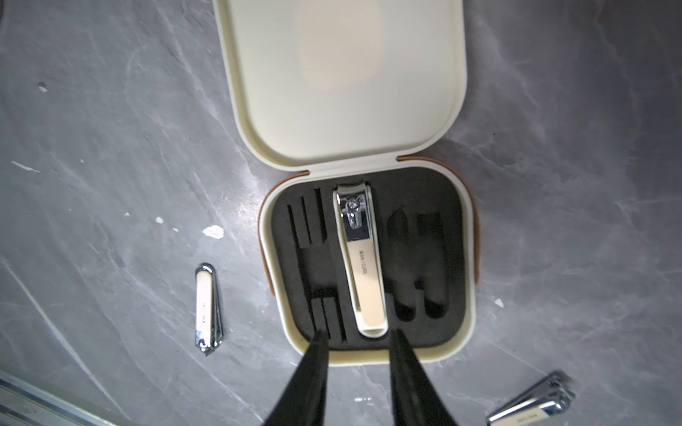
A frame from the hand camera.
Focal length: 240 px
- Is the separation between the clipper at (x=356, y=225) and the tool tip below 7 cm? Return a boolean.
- true
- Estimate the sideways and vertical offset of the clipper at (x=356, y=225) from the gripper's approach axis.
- 0.4 cm to the right, then 2.6 cm up
